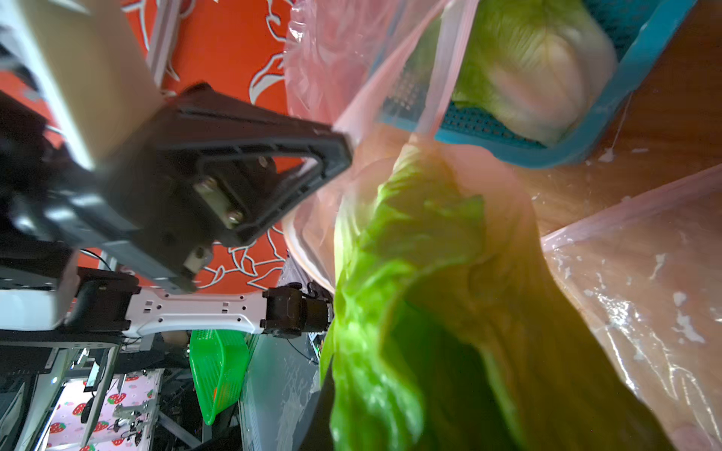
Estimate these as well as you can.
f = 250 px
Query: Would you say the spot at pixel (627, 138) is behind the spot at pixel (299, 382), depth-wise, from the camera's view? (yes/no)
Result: no
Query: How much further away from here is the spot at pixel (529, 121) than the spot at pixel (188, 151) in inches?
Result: 5.1 inches
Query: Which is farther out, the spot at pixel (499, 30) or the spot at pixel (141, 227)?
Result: the spot at pixel (499, 30)
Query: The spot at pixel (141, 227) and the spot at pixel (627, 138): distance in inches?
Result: 14.8 inches
